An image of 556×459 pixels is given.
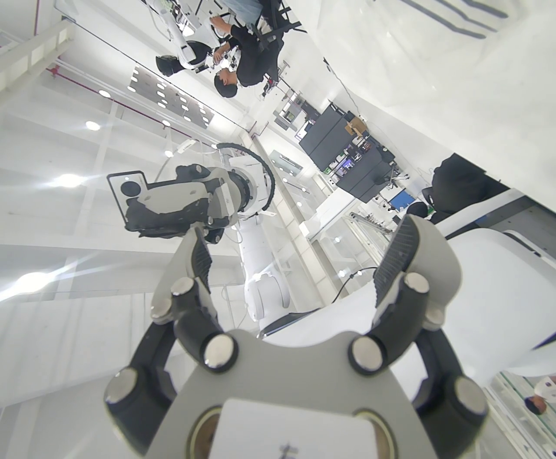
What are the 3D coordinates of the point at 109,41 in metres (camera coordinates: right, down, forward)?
(-4.397, -4.111, 4.580)

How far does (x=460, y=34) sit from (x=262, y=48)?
2273 mm

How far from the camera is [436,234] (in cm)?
8.3

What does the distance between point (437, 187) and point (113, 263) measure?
204.46 inches

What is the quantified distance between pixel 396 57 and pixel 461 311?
35.1cm

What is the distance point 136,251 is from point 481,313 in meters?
5.038

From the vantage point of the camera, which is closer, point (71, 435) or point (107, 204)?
point (71, 435)

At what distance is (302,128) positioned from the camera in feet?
17.717

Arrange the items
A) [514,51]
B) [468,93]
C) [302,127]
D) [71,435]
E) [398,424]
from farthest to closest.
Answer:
[302,127], [71,435], [468,93], [514,51], [398,424]

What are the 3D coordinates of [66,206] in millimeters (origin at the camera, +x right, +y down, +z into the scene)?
(-4227, -154, 3582)

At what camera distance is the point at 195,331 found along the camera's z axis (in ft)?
0.212

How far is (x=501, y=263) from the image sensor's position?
27.8 cm

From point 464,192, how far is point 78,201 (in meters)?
5.705

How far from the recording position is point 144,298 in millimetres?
3859

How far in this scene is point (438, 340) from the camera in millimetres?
69

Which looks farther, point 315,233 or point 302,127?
point 315,233

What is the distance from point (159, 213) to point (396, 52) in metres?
0.264

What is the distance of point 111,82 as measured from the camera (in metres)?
5.275

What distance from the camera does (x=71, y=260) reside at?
11.185 ft

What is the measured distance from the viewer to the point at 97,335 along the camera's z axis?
3.222 m

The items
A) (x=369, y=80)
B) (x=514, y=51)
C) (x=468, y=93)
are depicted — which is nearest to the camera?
(x=514, y=51)

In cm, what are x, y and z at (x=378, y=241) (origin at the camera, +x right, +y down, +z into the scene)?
(280.4, 89.3, 641.8)

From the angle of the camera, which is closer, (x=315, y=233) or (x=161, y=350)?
(x=161, y=350)
